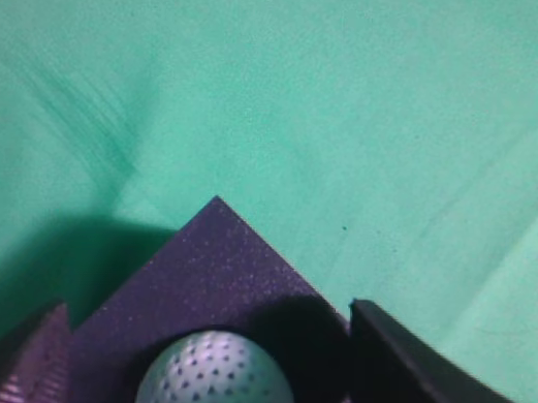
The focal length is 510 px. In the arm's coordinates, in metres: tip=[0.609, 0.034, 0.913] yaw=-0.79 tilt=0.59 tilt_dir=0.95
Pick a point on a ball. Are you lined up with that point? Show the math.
Ball: at (216, 395)
Spot straight below the gripper: (211, 292)
Error right in the picture ≈ 0.002 m
Error up in the picture ≈ -0.022 m
Picture right, in the arm's axes = (cos(yaw), sin(yaw)) = (cos(-0.79), sin(-0.79)) = (0.704, -0.710)
Picture up, in the arm's axes = (-sin(yaw), cos(yaw)) = (0.710, 0.704)
Move = error right · picture right + error up · picture up = 0.002 · (0.704, -0.710) + (-0.022) · (0.710, 0.704) = (-0.014, -0.017) m
Target = tip + move = (0.609, 0.034) + (-0.014, -0.017) = (0.595, 0.017) m
Length of the move = √((-0.014)² + (-0.017)²) = 0.022 m
Lined up (within 0.02 m)? 0.022 ≥ 0.02, so no
